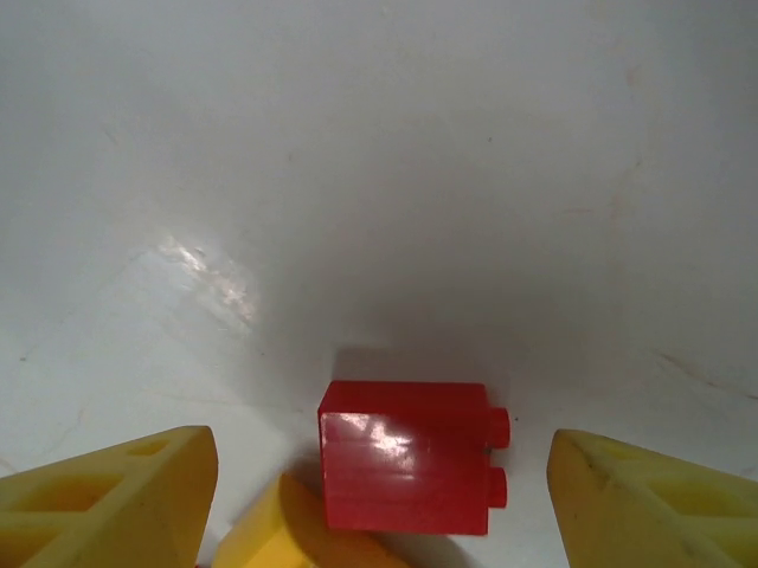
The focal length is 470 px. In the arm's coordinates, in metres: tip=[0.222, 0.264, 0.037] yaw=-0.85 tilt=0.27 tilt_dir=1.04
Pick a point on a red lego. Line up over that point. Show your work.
Red lego: pixel (409, 471)
Where the gripper would land: (386, 427)
Offset right in the picture ~ 0.006 m
Offset up in the picture ~ -0.010 m
Picture right, in the arm's axes = (cos(yaw), sin(yaw)) = (cos(-0.85), sin(-0.85)) = (0.660, -0.751)
Picture up, in the arm's axes = (-sin(yaw), cos(yaw)) = (0.751, 0.660)
Move = offset right * picture right + offset up * picture up = 0.006 * (0.660, -0.751) + (-0.010) * (0.751, 0.660) = (-0.004, -0.011) m
Target = tip + move = (0.222, 0.264) + (-0.004, -0.011) = (0.218, 0.253) m
Length of the move = sqrt((-0.004)**2 + (-0.011)**2) = 0.012 m
Already lined up (within 0.02 m)? 0.012 < 0.02, so yes
